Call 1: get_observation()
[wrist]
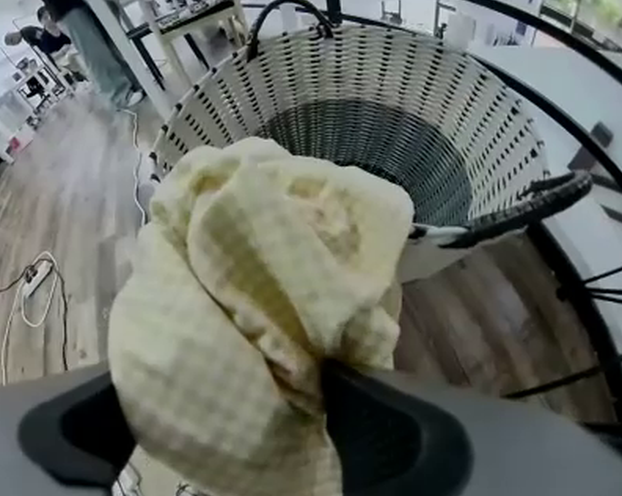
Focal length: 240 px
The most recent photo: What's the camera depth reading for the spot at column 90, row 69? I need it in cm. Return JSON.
{"estimate_cm": 87.0}

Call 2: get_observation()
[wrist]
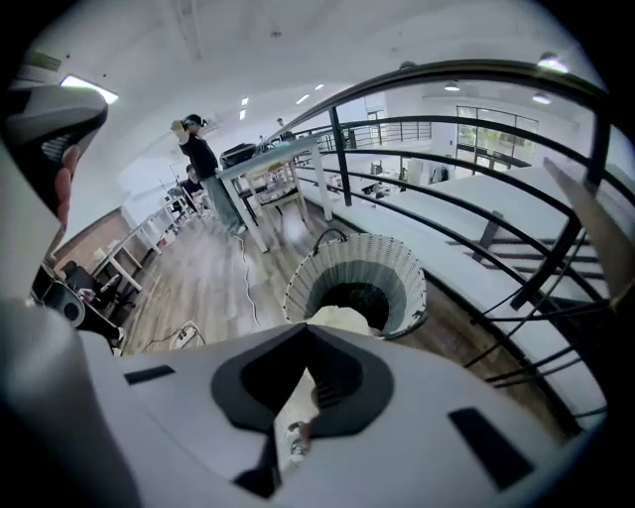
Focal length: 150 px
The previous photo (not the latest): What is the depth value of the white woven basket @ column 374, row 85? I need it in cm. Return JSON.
{"estimate_cm": 37.5}

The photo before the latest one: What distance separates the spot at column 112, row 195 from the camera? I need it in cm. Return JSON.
{"estimate_cm": 76.7}

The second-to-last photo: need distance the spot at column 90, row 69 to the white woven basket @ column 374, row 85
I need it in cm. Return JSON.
{"estimate_cm": 178.5}

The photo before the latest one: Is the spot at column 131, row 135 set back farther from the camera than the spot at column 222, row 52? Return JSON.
{"estimate": false}

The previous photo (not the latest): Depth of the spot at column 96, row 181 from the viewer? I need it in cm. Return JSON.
{"estimate_cm": 83.2}

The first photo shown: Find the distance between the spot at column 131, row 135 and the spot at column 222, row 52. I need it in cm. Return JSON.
{"estimate_cm": 101.6}

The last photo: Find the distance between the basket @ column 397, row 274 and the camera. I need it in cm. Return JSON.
{"estimate_cm": 52.5}

